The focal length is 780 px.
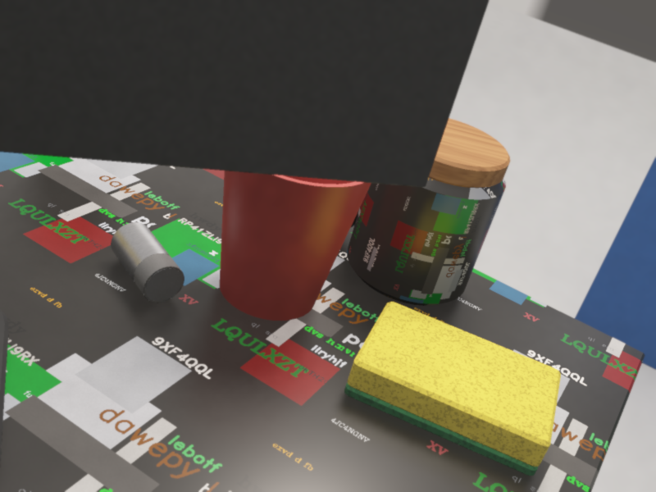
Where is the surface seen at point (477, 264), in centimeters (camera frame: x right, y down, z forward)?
(36.3, 4.5, 189.4)

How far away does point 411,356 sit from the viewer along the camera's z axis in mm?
436

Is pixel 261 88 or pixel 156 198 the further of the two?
pixel 156 198

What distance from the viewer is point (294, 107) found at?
30.9 centimetres

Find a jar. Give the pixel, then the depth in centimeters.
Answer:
(431, 221), 48.9 centimeters

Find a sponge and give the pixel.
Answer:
[457, 387]

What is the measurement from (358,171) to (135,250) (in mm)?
184

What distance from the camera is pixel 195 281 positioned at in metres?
0.490

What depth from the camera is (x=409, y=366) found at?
428 millimetres

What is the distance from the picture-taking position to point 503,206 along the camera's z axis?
2.224 metres

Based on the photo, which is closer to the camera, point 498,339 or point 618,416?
point 618,416

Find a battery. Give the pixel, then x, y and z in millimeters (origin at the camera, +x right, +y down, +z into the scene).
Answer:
(147, 262), at (-105, 10, 454)

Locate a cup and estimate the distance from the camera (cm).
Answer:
[282,239], 43.6 cm

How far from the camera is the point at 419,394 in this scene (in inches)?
16.34

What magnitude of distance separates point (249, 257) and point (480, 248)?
0.538ft

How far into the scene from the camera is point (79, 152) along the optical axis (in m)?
0.294

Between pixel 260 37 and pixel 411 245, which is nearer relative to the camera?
pixel 260 37

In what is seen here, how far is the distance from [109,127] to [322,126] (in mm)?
84

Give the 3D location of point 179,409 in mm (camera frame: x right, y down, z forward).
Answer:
(-75, 82, 394)

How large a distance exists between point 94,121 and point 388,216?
0.811ft

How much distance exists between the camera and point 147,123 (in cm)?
29.6
